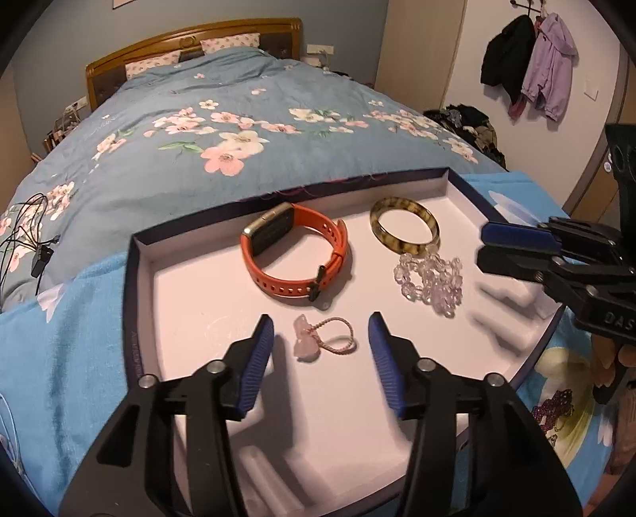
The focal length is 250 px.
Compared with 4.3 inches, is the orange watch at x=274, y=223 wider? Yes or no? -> No.
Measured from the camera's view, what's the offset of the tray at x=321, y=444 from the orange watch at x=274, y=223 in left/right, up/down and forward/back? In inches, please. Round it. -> Right by 1 inch, down by 5 inches, back by 3 inches.
